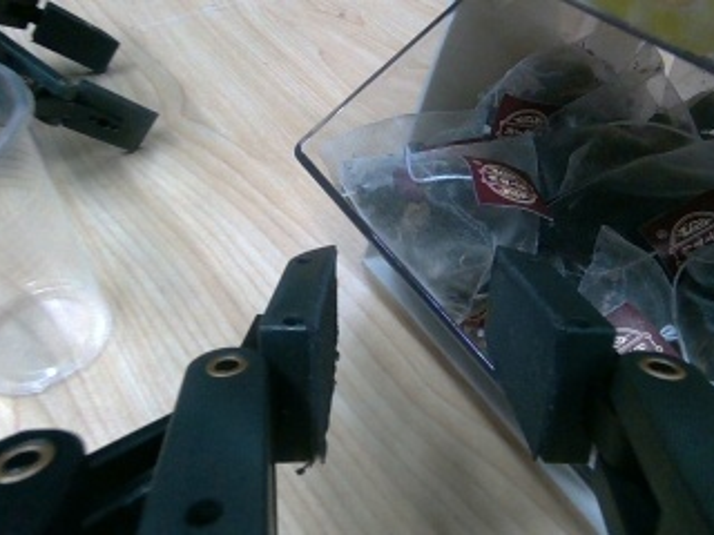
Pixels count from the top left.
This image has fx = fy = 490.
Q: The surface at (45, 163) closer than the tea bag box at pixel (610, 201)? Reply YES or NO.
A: NO
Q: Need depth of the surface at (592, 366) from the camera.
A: The camera is 7.2 centimetres from the surface at (592, 366).
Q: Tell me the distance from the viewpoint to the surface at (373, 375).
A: Roughly 18.1 centimetres.
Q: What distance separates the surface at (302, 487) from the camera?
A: 15.5 centimetres, roughly.
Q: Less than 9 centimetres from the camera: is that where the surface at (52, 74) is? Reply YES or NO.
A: NO
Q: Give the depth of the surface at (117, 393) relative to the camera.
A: It's 17.3 centimetres away.
